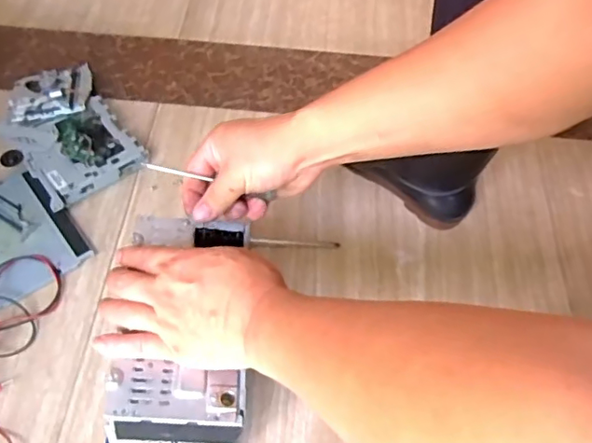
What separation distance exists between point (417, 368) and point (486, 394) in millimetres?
35

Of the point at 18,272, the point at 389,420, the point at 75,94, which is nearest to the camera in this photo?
the point at 389,420

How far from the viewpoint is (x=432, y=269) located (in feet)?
2.311

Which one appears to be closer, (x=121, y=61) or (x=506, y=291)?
(x=506, y=291)

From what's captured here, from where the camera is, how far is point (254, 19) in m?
0.992

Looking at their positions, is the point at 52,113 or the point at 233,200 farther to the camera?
the point at 52,113

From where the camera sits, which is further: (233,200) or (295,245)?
(295,245)

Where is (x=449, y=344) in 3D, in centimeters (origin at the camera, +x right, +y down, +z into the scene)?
(5.7, 4.6, 20.9)

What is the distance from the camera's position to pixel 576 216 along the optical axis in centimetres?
77.9

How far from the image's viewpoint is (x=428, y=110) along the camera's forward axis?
1.326ft

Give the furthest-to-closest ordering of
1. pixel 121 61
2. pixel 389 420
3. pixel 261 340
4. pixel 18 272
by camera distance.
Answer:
pixel 121 61, pixel 18 272, pixel 261 340, pixel 389 420

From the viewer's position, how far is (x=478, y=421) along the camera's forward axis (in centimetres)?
17.6

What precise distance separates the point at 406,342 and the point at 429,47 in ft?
0.833

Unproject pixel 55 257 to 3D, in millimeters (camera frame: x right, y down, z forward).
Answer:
(-295, 45, 676)

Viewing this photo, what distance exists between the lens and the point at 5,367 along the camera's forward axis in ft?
1.986

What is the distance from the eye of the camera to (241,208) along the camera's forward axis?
489 mm

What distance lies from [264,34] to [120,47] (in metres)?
0.239

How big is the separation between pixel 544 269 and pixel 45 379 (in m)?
0.611

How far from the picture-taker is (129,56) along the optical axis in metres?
0.921

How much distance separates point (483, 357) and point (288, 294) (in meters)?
0.179

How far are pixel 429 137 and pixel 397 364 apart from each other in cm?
23.7

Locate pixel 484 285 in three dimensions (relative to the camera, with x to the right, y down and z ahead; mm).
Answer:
(231, 80, 695)

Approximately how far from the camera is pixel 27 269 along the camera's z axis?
2.190ft
